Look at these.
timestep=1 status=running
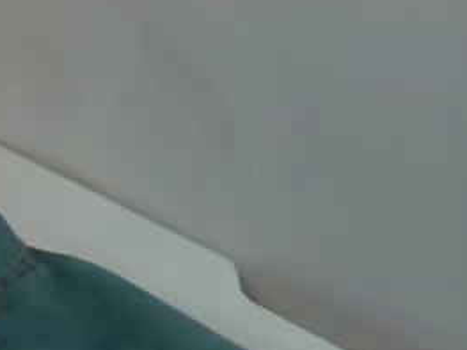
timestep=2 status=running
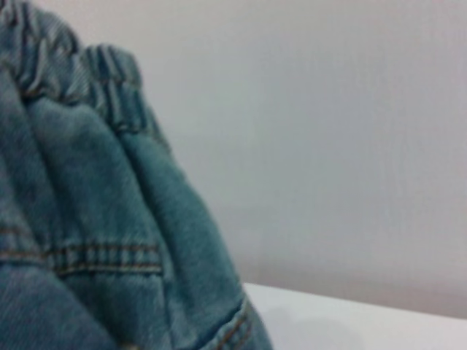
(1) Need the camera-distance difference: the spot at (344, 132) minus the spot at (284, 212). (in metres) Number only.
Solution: -0.061
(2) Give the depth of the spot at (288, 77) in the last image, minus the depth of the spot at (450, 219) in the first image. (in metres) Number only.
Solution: -0.208
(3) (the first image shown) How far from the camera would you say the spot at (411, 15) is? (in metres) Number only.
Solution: 0.491
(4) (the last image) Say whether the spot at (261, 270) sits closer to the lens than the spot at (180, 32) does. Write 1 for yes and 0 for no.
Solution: 0
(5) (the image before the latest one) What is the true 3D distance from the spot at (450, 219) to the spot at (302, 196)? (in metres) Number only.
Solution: 0.115
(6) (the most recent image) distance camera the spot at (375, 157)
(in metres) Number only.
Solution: 0.311
